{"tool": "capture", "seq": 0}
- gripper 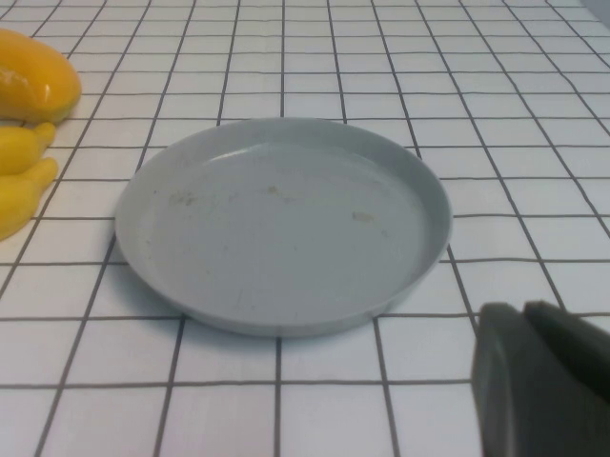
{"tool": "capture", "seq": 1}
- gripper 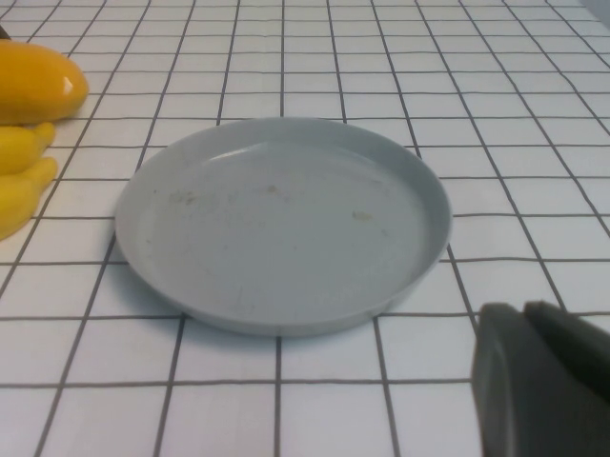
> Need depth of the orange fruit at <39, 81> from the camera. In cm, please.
41.6
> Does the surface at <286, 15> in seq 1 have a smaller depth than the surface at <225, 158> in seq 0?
no
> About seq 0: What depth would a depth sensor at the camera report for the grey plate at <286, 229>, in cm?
35.2
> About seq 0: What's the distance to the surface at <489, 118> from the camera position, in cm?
46.1
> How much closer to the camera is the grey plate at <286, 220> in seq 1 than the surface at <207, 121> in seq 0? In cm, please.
9.5
